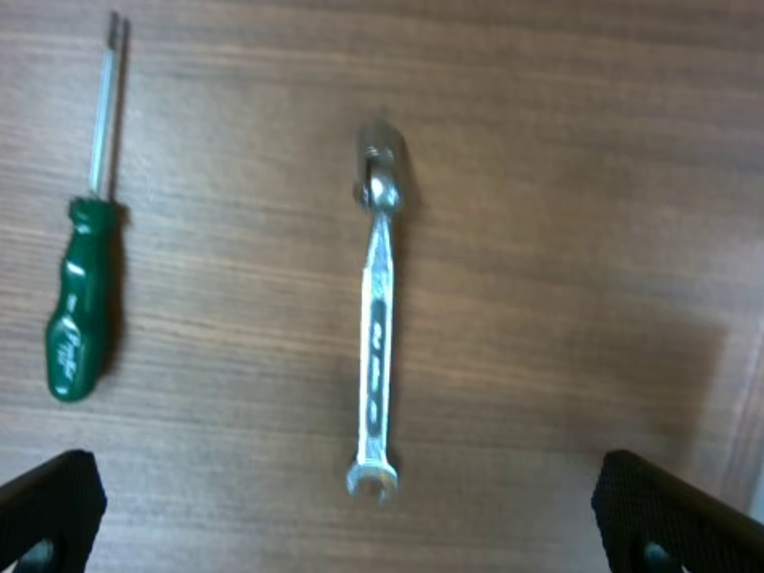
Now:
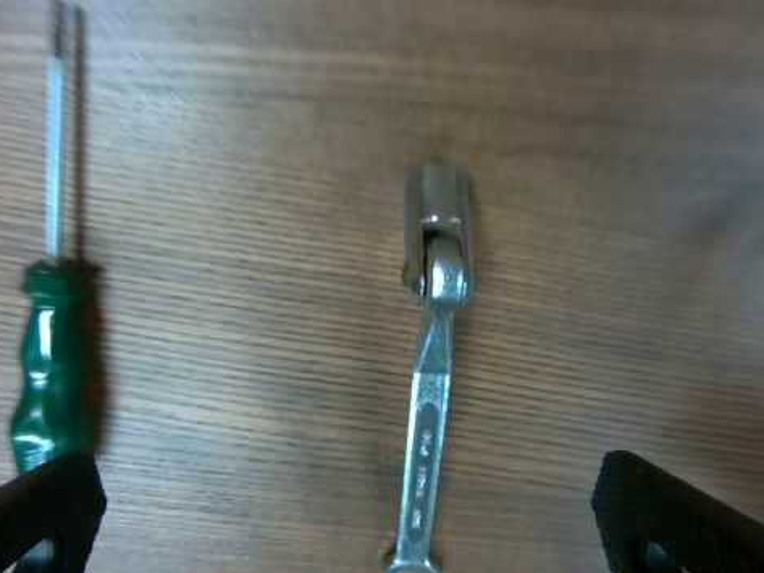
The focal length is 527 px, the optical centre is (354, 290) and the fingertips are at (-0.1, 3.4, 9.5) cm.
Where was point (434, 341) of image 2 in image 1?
[378, 239]
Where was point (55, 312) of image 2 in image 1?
[90, 231]
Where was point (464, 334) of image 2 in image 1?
[405, 260]
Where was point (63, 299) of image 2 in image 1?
[98, 220]
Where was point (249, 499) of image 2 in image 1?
[236, 411]
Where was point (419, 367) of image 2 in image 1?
[368, 266]
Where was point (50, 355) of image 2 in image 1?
[84, 267]
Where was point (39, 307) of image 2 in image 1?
[78, 227]
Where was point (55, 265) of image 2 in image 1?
[95, 200]
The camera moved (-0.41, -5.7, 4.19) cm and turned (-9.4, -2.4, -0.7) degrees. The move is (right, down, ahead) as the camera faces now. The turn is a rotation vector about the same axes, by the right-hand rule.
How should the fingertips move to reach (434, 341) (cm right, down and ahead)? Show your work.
Match in image 1: (378, 239)
Lens distortion: small
Without the rotation = (378, 239) rotated by (9.4, 2.4, 0.7) degrees = (402, 150)
Disparity in y = 150 - 341 = -191 px
Pixels from centre = 150 - 290 = -140 px
Depth = (focal length * move down - pixels from centre * move ahead) / disparity = (527 * (-5.7) - (-140) * 4.19) / (-191) = (-3003.9 - (-586.6)) / (-191) = -2417.3 / (-191) = 12.7 cm
Right of the camera = (x - centre x) * depth / focal length = (434 - 354) * 12.7 / 527 = 1.9 cm
Down from the camera = (y - centre y) * depth / focal length = (341 - 290) * 12.7 / 527 = 1.2 cm
Offset = (right, down, depth) - fingertips = (1.9, 1.2, 12.7) - (-0.1, 3.4, 9.5) = (2.0, -2.2, 3.2) cm
Between the fingers? no
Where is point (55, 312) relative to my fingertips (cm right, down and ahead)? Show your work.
Match in image 1: (90, 231)
Lens distortion: small
Without the rotation = (90, 231) rotated by (9.4, 2.4, 0.7) degrees = (110, 140)
Disparity in y = 140 - 312 = -172 px
Pixels from centre = 140 - 290 = -150 px
Depth = (focal length * move down - pixels from centre * move ahead) / disparity = (527 * (-5.7) - (-150) * 4.19) / (-172) = (-3003.9 - (-628.5)) / (-172) = -2375.4 / (-172) = 13.8 cm
Right of the camera = (x - centre x) * depth / focal length = (55 - 354) * 13.8 / 527 = -7.8 cm
Down from the camera = (y - centre y) * depth / focal length = (312 - 290) * 13.8 / 527 = 0.6 cm
Offset = (right, down, depth) - fingertips = (-7.8, 0.6, 13.8) - (-0.1, 3.4, 9.5) = (-7.7, -2.8, 4.3) cm
Between the fingers? no
